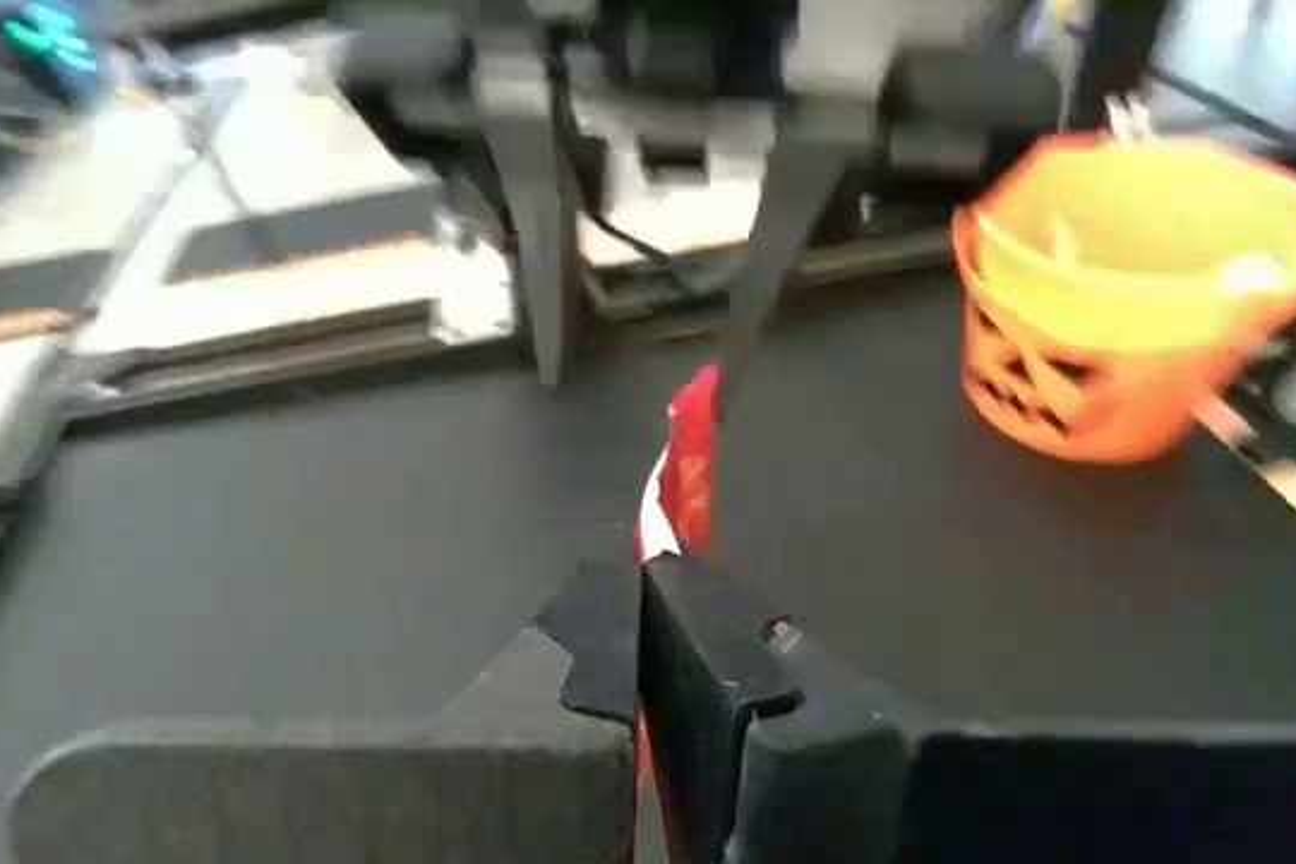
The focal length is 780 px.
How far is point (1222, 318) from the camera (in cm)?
33.2
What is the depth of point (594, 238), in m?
0.614
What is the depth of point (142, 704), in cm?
38.4
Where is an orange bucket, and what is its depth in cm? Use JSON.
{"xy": [1141, 248], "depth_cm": 43.0}
